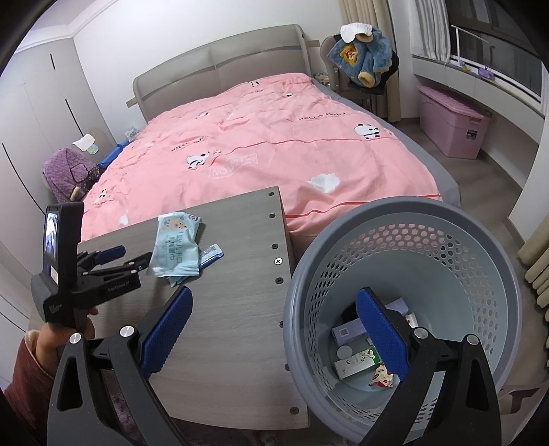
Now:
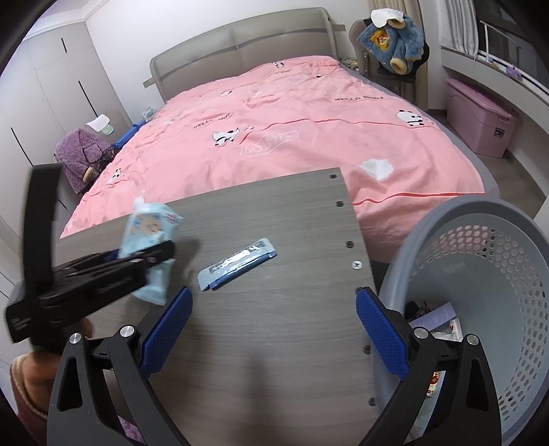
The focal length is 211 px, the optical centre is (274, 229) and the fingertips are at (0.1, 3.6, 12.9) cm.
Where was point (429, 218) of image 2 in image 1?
[338, 221]
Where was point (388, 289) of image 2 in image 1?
[294, 280]
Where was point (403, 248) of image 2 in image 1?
[309, 248]
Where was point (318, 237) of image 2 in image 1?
[254, 242]
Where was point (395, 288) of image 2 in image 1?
[297, 279]
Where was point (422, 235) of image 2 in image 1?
[326, 236]
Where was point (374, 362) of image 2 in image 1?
[283, 332]
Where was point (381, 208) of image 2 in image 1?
[325, 217]
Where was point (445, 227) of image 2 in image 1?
[361, 227]
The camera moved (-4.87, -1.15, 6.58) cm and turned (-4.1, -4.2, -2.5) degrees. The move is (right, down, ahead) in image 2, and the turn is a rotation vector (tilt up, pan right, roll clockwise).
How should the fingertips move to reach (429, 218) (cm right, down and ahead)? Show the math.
Match in image 1: (338, 221)
Lens distortion: too large to triangulate
Estimated depth ≈ 14.5 cm
Right of the camera ≈ 13.2 cm
Down from the camera ≈ -1.0 cm
From the fingertips = (right, down, depth) - fingertips = (13.2, -1.0, 14.5) - (0.1, 3.6, 12.9) = (13.1, -4.6, 1.6) cm
Between the fingers? no
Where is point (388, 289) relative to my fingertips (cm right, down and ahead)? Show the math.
Match in image 1: (294, 280)
Lens distortion: too large to triangulate
Estimated depth ≈ 13.0 cm
Right of the camera ≈ 8.0 cm
Down from the camera ≈ 4.2 cm
From the fingertips = (right, down, depth) - fingertips = (8.0, 4.2, 13.0) - (0.1, 3.6, 12.9) = (7.9, 0.6, 0.1) cm
Between the fingers? no
